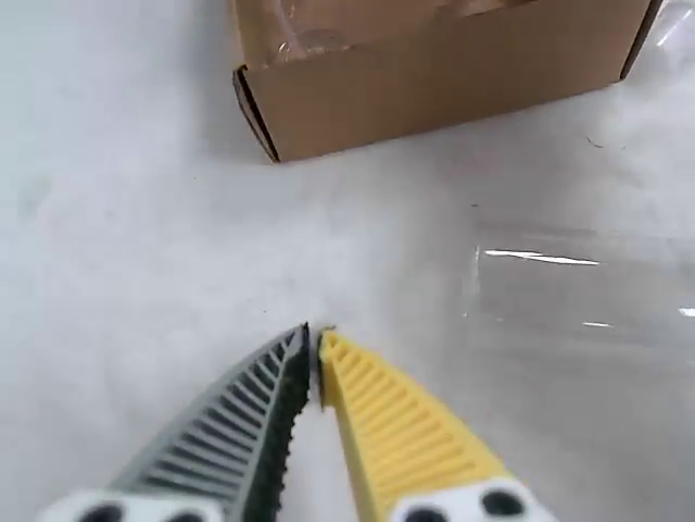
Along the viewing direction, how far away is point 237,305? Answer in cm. About 19.3 centimetres
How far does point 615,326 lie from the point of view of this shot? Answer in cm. About 16.5 centimetres
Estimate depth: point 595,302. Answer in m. About 0.170 metres
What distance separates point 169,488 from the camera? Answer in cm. About 8.0 centimetres
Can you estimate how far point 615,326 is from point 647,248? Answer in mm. About 33 millimetres
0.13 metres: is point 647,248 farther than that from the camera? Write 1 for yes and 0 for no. 1
